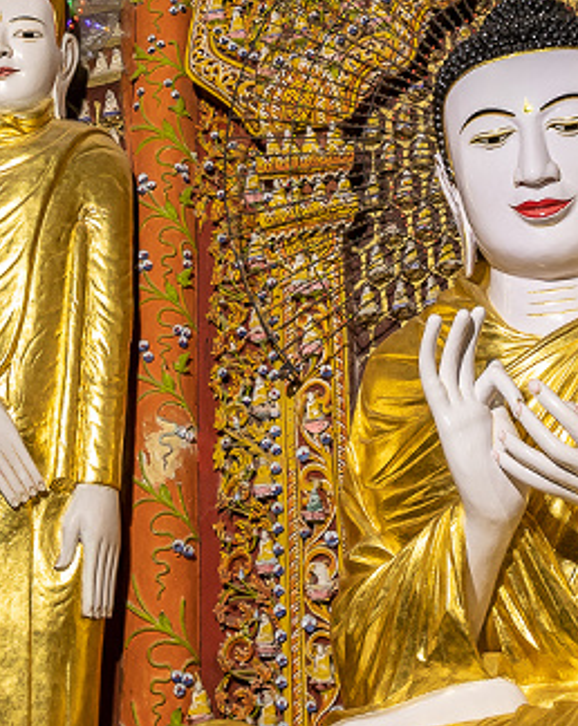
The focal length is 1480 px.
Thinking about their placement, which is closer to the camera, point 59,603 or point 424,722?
point 424,722

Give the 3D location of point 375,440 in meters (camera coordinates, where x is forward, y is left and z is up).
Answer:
(4.19, -0.24, -0.21)

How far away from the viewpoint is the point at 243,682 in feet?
14.9

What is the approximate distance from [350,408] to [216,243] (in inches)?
30.2

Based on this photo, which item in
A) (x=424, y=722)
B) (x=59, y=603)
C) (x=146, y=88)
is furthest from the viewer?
(x=146, y=88)

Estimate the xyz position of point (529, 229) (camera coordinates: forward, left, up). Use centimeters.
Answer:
(403, -65, 36)

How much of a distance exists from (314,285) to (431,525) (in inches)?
40.6

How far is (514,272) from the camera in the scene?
416 centimetres

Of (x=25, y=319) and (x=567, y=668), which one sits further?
(x=25, y=319)

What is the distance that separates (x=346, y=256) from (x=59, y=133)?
1049 mm

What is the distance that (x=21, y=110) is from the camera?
191 inches

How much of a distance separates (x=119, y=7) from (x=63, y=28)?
375mm

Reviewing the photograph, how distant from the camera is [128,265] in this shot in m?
4.64

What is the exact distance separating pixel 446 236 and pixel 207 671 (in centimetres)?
153

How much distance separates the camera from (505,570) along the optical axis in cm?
382

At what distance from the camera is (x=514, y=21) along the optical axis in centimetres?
420

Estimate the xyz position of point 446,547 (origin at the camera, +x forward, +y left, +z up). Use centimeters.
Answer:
(365, -38, -45)

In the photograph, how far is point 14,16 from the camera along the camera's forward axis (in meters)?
4.84

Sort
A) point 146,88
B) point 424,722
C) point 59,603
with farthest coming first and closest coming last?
point 146,88 → point 59,603 → point 424,722

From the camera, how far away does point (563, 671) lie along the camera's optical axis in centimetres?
375

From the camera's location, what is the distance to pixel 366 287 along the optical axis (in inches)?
184

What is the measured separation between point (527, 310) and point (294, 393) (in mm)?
902

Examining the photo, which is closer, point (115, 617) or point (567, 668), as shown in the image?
point (567, 668)
